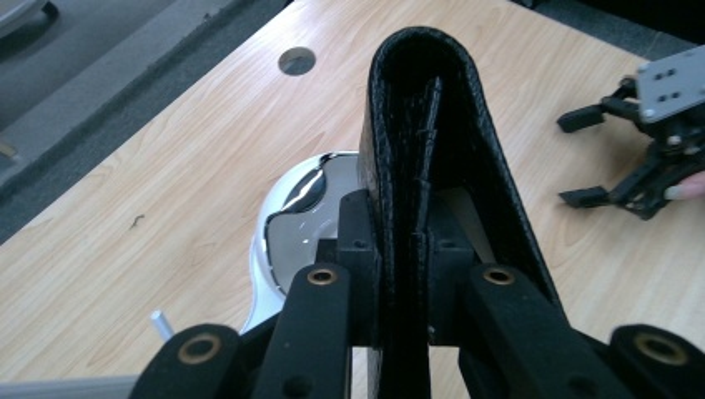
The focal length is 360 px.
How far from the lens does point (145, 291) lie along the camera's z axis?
0.353m

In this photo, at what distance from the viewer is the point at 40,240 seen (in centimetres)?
38.3

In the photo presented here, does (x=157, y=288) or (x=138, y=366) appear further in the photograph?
(x=157, y=288)

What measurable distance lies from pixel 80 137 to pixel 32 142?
0.156m

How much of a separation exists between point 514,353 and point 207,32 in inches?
58.84

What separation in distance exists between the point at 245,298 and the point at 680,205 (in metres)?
0.435

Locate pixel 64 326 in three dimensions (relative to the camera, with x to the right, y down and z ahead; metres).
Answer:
(-0.277, 0.124, 0.345)

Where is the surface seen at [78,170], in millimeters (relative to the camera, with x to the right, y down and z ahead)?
(-834, -87, 1095)

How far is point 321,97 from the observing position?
43.5 centimetres

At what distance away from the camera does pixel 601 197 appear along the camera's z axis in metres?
0.323

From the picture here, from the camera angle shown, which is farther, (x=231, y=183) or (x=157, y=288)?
(x=231, y=183)

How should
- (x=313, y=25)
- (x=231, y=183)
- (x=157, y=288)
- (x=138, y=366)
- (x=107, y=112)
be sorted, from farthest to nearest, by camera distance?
(x=107, y=112), (x=313, y=25), (x=231, y=183), (x=157, y=288), (x=138, y=366)

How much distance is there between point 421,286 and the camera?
7.9 centimetres

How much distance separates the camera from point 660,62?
27.8 cm

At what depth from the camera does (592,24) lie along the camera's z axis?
4.079ft

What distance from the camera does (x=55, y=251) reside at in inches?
14.82

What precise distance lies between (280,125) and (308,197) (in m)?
0.195

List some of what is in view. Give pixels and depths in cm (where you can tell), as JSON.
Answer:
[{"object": "mirrored disc", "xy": [303, 220], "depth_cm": 25.4}, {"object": "wallet", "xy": [428, 157]}]
